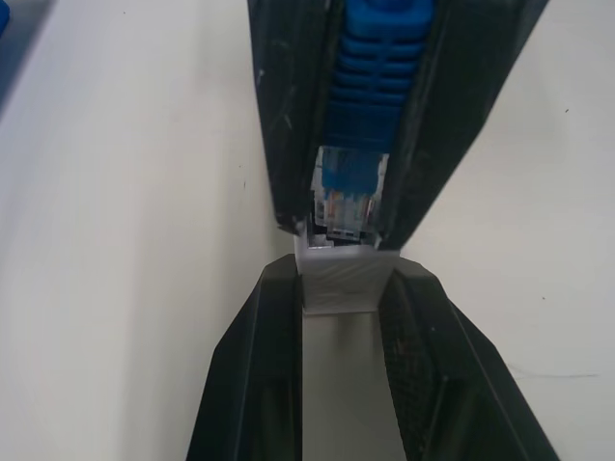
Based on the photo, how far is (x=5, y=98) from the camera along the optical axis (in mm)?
142

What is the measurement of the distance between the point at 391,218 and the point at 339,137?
1.5 cm

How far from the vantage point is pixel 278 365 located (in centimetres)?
6.1

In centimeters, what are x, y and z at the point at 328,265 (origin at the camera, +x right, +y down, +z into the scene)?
(0.4, 0.7, 7.9)

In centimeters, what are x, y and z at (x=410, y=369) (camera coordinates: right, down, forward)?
(1.9, 2.5, 6.9)

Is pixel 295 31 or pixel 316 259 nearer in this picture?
pixel 295 31

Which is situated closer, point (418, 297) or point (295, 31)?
point (295, 31)

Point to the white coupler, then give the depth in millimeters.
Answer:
(341,287), 86 millimeters

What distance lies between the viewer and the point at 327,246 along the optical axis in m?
0.078

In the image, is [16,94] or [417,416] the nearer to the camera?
[417,416]

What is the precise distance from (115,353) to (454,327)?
0.084 metres

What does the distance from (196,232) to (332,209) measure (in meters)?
0.053

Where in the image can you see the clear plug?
(348, 198)

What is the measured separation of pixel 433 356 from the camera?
61 millimetres

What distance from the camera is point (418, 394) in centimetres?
6.4

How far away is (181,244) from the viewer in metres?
0.110

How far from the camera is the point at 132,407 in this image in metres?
0.093

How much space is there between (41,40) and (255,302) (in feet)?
0.509

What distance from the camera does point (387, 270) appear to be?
82 mm
